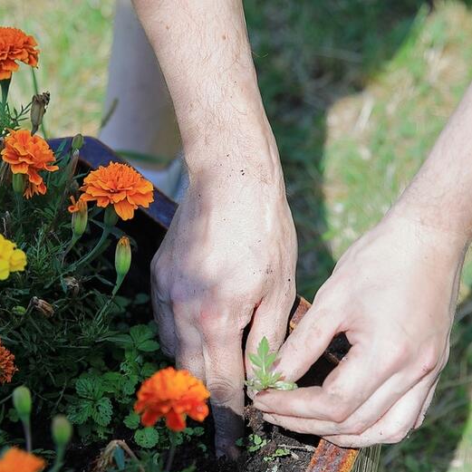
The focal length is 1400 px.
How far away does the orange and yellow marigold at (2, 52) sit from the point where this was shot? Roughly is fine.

100 cm

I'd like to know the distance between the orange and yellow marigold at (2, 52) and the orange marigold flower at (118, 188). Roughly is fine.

13 cm

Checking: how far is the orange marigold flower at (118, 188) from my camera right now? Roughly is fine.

97 cm

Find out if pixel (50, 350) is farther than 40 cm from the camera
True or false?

True

